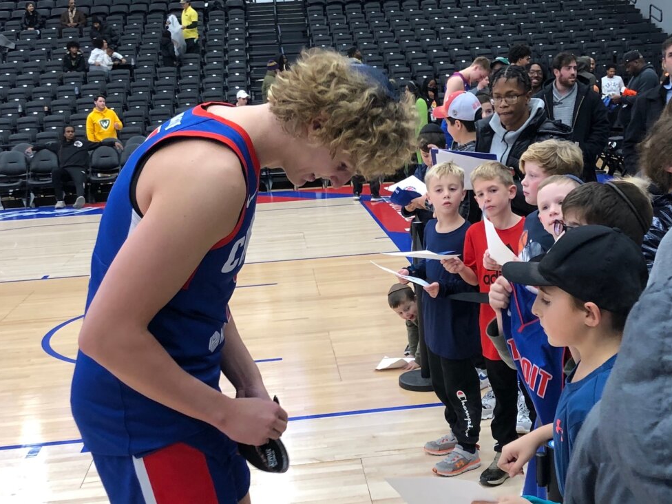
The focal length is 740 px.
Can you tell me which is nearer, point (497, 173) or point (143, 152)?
point (143, 152)

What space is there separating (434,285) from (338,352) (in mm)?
1835

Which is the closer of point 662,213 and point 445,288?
point 662,213

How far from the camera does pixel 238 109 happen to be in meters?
1.42

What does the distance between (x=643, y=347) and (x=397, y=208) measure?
9.52 metres

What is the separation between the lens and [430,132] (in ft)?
15.5

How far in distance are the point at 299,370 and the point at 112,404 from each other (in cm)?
323

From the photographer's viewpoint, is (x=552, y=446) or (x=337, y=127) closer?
(x=337, y=127)

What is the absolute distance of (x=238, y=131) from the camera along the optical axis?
1.34m

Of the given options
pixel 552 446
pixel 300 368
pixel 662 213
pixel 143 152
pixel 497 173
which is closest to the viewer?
pixel 143 152

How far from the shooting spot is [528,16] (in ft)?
53.9

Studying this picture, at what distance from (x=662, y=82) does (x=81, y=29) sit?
1383 cm

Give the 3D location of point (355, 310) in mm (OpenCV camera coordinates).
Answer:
(154, 452, 5766)

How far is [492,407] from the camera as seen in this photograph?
12.5ft

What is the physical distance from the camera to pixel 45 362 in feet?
16.7

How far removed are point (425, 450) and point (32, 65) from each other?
13577mm

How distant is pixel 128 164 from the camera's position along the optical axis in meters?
1.35

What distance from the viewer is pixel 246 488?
5.29 ft

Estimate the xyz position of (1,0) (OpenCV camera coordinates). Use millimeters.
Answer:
(-8010, -6031, 18234)

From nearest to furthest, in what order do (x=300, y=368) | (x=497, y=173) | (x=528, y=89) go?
(x=497, y=173) < (x=528, y=89) < (x=300, y=368)

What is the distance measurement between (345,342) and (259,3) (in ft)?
51.4

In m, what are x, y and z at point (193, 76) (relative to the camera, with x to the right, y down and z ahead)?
(-2.69, -3.33, 14.19)

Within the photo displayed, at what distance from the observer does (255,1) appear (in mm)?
19379
